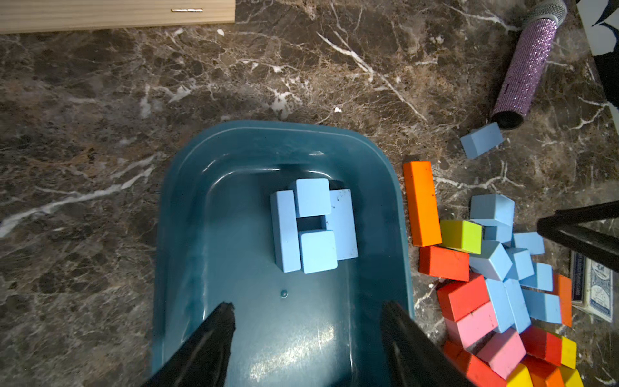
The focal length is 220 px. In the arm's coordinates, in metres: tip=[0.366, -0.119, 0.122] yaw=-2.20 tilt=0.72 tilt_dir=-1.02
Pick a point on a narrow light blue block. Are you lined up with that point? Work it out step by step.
Narrow light blue block: pixel (282, 199)
Where the gripper would land if lowered straight down: (267, 271)
Error right in the image ≈ 0.006 m
Error up in the image ≈ 0.056 m
Image right, in the arm's axes = (cos(yaw), sin(yaw)) = (cos(-2.20), sin(-2.20)) = (-0.589, -0.808)
Image up, in the arm's axes = (-sin(yaw), cos(yaw)) = (0.808, -0.589)
Move = error right × image right + error up × image up = 0.006 × (-0.589, -0.808) + 0.056 × (0.808, -0.589) = (0.042, -0.038) m
Target = tip + move = (0.366, -0.119) + (0.042, -0.038) = (0.408, -0.157) m
Length of the move = √(0.042² + (-0.038)²) = 0.057 m
Lined up (within 0.02 m)? 0.057 ≥ 0.02, so no
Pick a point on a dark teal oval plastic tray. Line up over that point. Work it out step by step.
Dark teal oval plastic tray: pixel (306, 339)
Where the gripper would land if lowered straight down: (267, 271)
Error right in the image ≈ 0.037 m
Error up in the image ≈ -0.056 m
Image right, in the arm's axes = (cos(yaw), sin(yaw)) = (cos(-2.20), sin(-2.20)) = (-0.589, -0.808)
Image up, in the arm's axes = (-sin(yaw), cos(yaw)) = (0.808, -0.589)
Move = error right × image right + error up × image up = 0.037 × (-0.589, -0.808) + (-0.056) × (0.808, -0.589) = (-0.067, 0.003) m
Target = tip + move = (0.366, -0.119) + (-0.067, 0.003) = (0.299, -0.116) m
Length of the move = √((-0.067)² + 0.003²) = 0.067 m
Already lined up (within 0.02 m)? 0.067 ≥ 0.02, so no
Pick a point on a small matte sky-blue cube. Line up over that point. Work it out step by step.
Small matte sky-blue cube: pixel (493, 207)
Where the gripper would land if lowered straight down: (267, 271)
Error right in the image ≈ 0.266 m
Error up in the image ≈ 0.058 m
Image right, in the arm's axes = (cos(yaw), sin(yaw)) = (cos(-2.20), sin(-2.20)) = (-0.589, -0.808)
Image up, in the arm's axes = (-sin(yaw), cos(yaw)) = (0.808, -0.589)
Move = error right × image right + error up × image up = 0.266 × (-0.589, -0.808) + 0.058 × (0.808, -0.589) = (-0.110, -0.249) m
Target = tip + move = (0.366, -0.119) + (-0.110, -0.249) = (0.256, -0.368) m
Length of the move = √((-0.110)² + (-0.249)²) = 0.272 m
Already lined up (within 0.02 m)? 0.272 ≥ 0.02, so no
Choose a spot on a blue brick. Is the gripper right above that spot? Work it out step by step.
Blue brick: pixel (338, 222)
Where the gripper would land if lowered straight down: (267, 271)
Error right in the image ≈ 0.063 m
Error up in the image ≈ 0.041 m
Image right, in the arm's axes = (cos(yaw), sin(yaw)) = (cos(-2.20), sin(-2.20)) = (-0.589, -0.808)
Image up, in the arm's axes = (-sin(yaw), cos(yaw)) = (0.808, -0.589)
Move = error right × image right + error up × image up = 0.063 × (-0.589, -0.808) + 0.041 × (0.808, -0.589) = (-0.004, -0.075) m
Target = tip + move = (0.366, -0.119) + (-0.004, -0.075) = (0.362, -0.194) m
Length of the move = √((-0.004)² + (-0.075)²) = 0.075 m
Lined up (within 0.02 m)? 0.075 ≥ 0.02, so no
